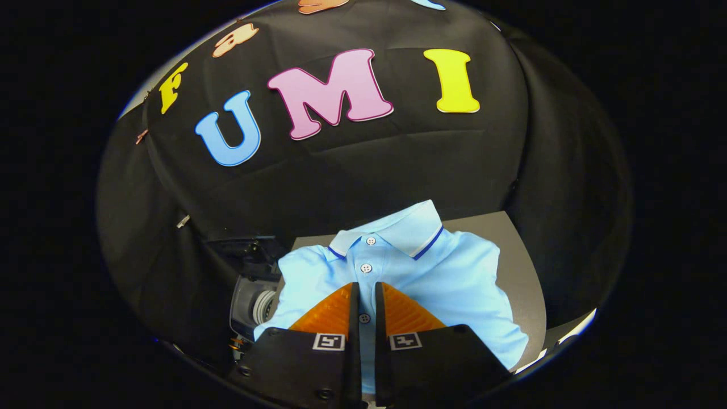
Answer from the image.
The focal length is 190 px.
Is the separation between the black booth wall located at <352, 170> and the camera under 28 cm?
A) No
B) Yes
Answer: A
Along the viewing direction, how far away is the spot at pixel <392, 309>?
A) 18.6 cm
B) 34.3 cm
C) 10.0 cm
D) 63.6 cm
Answer: C
Tell me which of the spot at pixel <385, 328> and the spot at pixel <408, 187> is more distant from the lens.
A) the spot at pixel <385, 328>
B) the spot at pixel <408, 187>
Answer: B
Which of these is closer to the viewer: the spot at pixel <467, 190> or the spot at pixel <259, 138>?
A) the spot at pixel <259, 138>
B) the spot at pixel <467, 190>
Answer: A
How far off is the spot at pixel <419, 168> from whoever took this picture?
A) 88.2 cm
B) 62.2 cm
C) 177.1 cm
D) 125.0 cm
Answer: B
What is the distance between the camera and the spot at pixel <321, 183>?
A) 67.5 cm
B) 135.8 cm
C) 549.1 cm
D) 273.1 cm
Answer: A
Could you work out the distance between the spot at pixel <419, 168> and the black booth wall located at <352, 170>?
A) 23.7 cm
B) 11.4 cm
C) 2.6 cm
D) 5.5 cm
Answer: A
